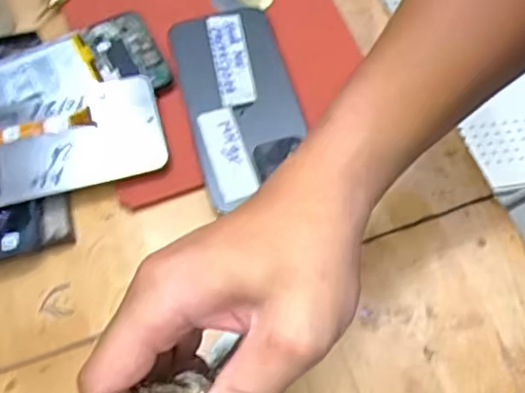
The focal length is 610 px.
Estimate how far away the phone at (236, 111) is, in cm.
44.2
